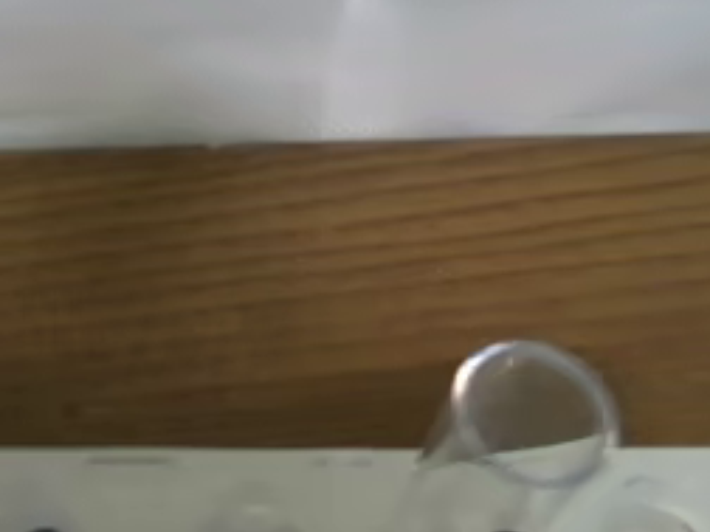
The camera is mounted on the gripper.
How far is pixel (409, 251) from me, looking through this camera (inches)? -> In this image, the depth of pixel (409, 251) is roughly 10.7 in.
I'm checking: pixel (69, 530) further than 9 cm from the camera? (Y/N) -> Y.
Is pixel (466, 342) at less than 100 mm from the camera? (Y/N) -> N.
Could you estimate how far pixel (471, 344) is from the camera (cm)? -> The range from the camera to pixel (471, 344) is 25.7 cm.
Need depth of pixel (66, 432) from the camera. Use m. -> The distance from the camera to pixel (66, 432) is 0.224 m.
